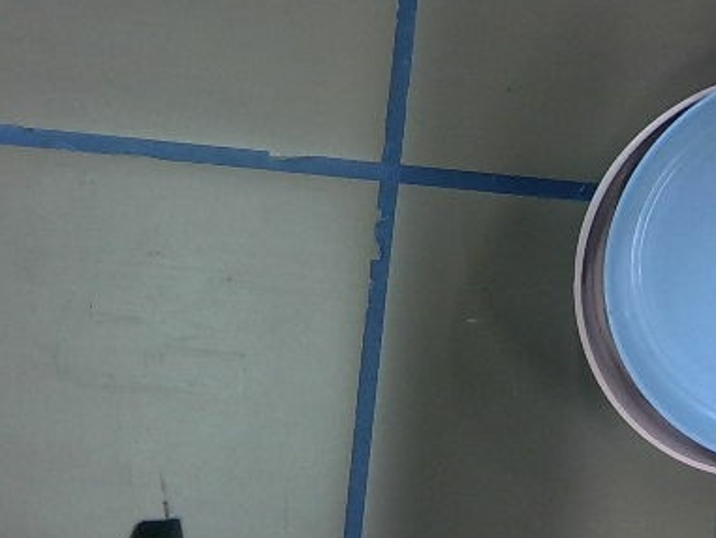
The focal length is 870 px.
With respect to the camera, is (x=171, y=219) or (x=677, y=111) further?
(x=171, y=219)

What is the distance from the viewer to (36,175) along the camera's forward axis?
462mm

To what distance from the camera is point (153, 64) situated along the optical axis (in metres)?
0.452

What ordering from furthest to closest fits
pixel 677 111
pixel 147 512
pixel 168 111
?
pixel 147 512 > pixel 168 111 > pixel 677 111

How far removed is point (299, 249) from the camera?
46.4 centimetres

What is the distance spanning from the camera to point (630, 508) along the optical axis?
0.480 m

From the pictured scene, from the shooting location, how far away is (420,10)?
0.443 metres

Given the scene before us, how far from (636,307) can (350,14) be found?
0.686ft

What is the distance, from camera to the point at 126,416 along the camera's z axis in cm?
48.2

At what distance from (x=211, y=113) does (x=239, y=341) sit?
4.82 inches

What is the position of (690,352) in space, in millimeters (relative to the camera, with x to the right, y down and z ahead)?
(175, 44, 456)

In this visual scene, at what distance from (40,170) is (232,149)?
0.102 metres

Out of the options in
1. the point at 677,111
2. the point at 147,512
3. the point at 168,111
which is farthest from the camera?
the point at 147,512

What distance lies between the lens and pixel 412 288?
0.466 metres

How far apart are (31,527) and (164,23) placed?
28.5cm

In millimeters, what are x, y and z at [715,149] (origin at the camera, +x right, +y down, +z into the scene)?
(180, -60, 430)

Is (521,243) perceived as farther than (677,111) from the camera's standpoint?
Yes

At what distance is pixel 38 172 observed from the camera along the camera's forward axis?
462mm

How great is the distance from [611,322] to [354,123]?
0.165 metres

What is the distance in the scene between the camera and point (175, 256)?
0.467 m

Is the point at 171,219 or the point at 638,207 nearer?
the point at 638,207

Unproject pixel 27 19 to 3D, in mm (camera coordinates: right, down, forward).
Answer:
(-172, -130, 450)

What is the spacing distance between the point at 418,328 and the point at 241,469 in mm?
124
